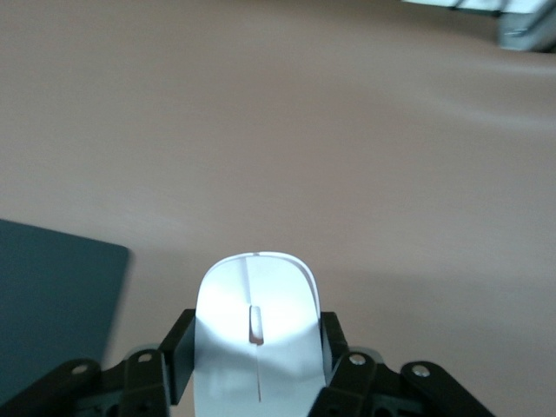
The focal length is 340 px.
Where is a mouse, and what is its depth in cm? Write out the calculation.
Pixel: (257, 312)
Edges: (195, 334), (320, 334)
Size in pixels = 320 − 195 = 125 px
True size ≈ 5.3 cm
Distance = focal length × true size / size in pixels = 340 × 5.3 / 125 = 14.4 cm
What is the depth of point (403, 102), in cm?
33.9
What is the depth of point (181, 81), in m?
0.350
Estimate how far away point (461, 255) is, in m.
0.317
